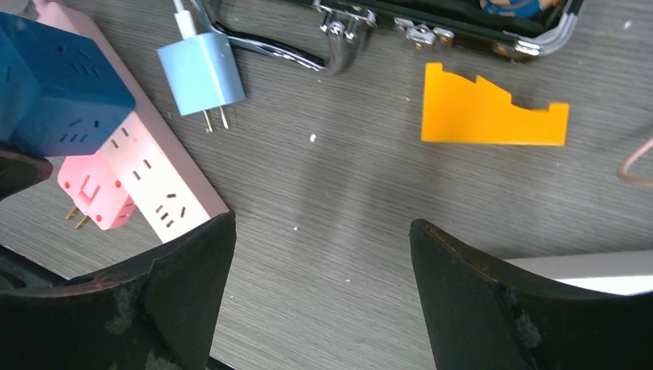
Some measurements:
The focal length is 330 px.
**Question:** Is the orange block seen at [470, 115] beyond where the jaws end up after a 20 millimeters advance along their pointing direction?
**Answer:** yes

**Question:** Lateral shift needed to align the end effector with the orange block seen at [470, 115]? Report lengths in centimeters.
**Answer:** 7.1 centimeters right

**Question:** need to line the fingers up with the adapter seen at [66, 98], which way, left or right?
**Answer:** left

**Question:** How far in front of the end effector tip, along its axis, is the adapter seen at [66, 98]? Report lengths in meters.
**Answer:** about 0.069 meters

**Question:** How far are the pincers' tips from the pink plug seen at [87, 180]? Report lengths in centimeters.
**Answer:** about 21.7 centimeters

